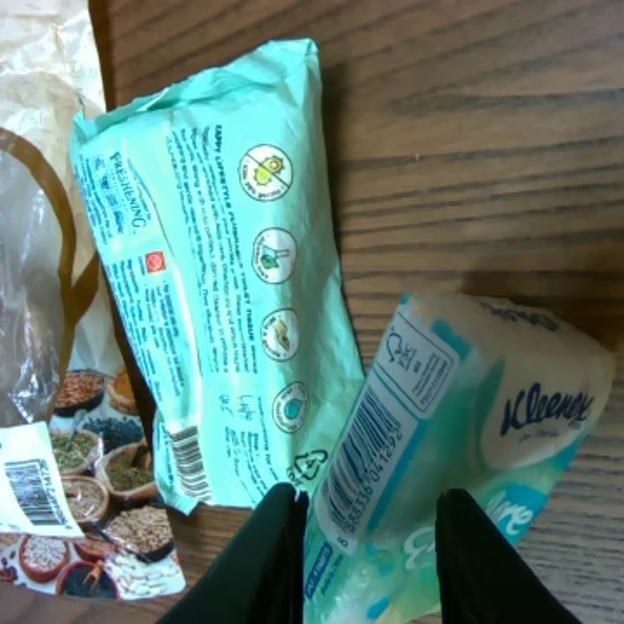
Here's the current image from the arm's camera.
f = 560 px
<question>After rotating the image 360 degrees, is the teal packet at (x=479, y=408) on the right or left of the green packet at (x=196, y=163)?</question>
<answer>right</answer>
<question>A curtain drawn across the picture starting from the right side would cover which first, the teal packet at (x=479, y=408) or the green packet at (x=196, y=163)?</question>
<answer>the teal packet</answer>
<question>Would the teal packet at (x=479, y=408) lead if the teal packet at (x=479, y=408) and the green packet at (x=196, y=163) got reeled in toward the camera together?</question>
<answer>yes</answer>
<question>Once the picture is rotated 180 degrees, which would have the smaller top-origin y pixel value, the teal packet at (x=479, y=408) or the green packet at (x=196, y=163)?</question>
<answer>the teal packet</answer>
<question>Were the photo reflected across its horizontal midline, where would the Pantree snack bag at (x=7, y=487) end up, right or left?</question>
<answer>left</answer>
